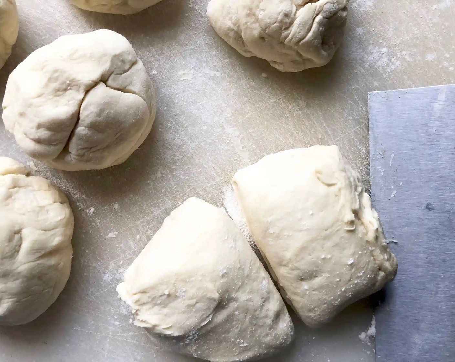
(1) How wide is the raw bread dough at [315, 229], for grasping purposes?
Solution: Roughly 6.1 cm
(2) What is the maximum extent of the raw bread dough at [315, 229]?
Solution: Roughly 8.6 cm
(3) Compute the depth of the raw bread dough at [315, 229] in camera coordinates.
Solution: Roughly 28.0 cm
